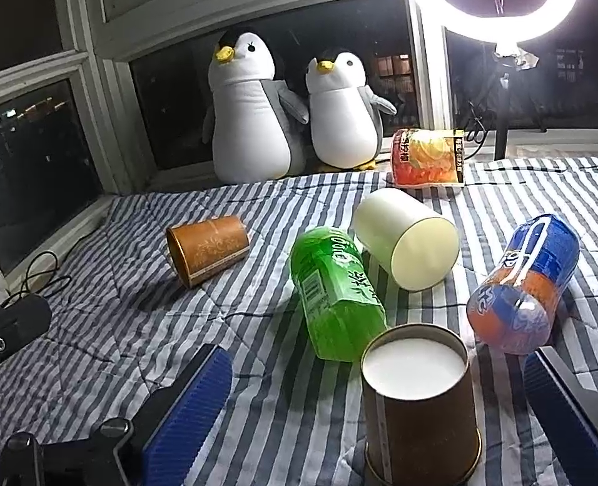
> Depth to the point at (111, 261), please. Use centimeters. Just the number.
58.2
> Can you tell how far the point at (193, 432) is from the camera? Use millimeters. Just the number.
93
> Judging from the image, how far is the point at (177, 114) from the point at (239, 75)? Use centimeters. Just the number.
29.8
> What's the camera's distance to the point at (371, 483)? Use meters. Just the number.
0.202
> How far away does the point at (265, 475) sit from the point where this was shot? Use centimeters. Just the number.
22.4
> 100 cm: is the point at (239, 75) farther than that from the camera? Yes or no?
No.
